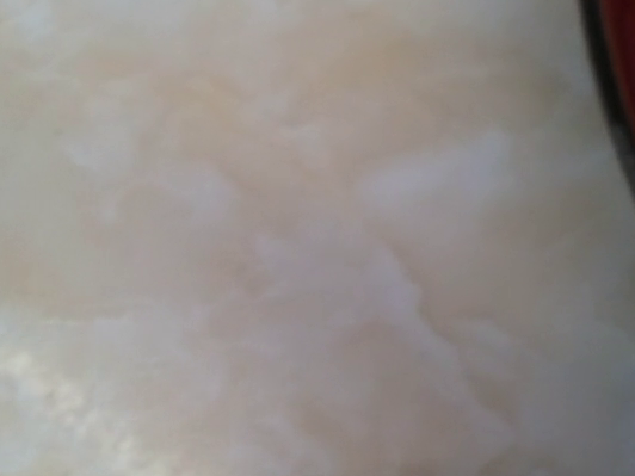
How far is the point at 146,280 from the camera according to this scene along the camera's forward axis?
9.9cm

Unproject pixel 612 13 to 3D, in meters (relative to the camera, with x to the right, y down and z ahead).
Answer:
(0.038, -0.028, 0.071)

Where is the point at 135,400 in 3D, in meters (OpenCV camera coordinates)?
(-0.031, 0.028, 0.099)

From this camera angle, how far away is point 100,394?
10.0cm

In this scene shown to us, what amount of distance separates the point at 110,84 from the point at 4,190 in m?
0.028

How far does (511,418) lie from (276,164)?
0.055 metres

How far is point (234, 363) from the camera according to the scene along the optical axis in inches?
3.82

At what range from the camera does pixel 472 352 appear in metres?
0.092

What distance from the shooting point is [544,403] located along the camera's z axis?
9.0 cm

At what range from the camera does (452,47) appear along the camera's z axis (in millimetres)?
93

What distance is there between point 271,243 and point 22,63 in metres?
0.058

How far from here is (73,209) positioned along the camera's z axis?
101 mm

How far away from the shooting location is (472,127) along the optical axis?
0.092 meters

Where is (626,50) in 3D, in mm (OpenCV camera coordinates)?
(39, -24, 71)

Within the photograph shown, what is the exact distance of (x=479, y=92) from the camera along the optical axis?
0.303 feet

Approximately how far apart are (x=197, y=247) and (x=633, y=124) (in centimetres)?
6.7

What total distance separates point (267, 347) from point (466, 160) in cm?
4.3

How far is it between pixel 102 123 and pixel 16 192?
0.021 metres
